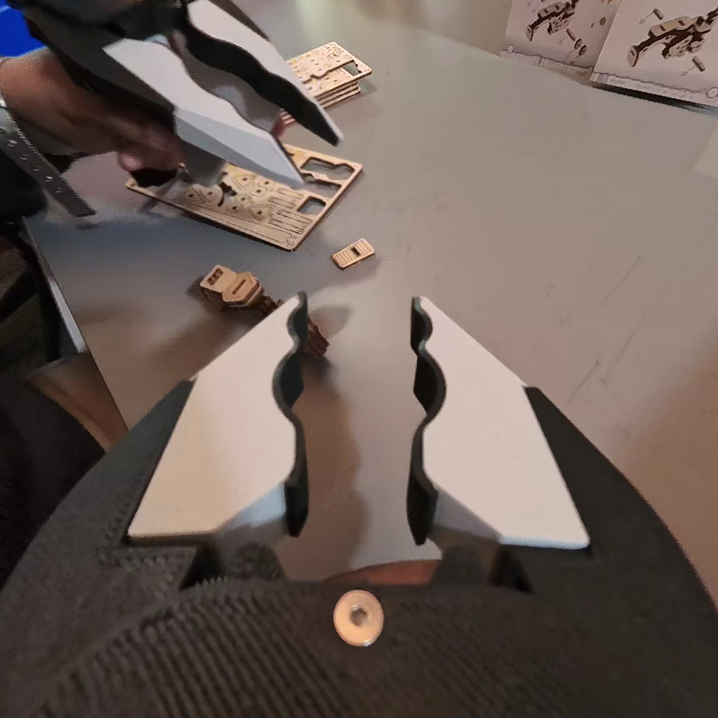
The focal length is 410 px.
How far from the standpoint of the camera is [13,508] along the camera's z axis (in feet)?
0.631

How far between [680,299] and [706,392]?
4.9 cm

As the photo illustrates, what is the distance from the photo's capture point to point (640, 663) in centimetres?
5.2

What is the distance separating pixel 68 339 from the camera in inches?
48.35

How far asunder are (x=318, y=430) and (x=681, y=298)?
7.11 inches

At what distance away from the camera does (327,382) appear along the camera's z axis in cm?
20.4

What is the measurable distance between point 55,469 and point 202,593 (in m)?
0.228

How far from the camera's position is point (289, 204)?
278 millimetres

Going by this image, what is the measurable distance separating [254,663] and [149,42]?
9.76 inches

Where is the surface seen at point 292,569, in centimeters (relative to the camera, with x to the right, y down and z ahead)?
(-2.6, 8.0, 16.4)

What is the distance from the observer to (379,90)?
34.6cm

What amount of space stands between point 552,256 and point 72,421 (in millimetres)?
313

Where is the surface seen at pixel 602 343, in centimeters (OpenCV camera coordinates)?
(11.1, -0.8, 18.6)

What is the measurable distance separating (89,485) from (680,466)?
18.7 cm

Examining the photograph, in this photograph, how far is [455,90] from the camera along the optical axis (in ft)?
1.058

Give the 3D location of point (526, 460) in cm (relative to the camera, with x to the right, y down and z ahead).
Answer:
(3.1, 1.8, 7.6)

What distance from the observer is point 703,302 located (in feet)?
0.612

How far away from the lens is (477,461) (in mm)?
76
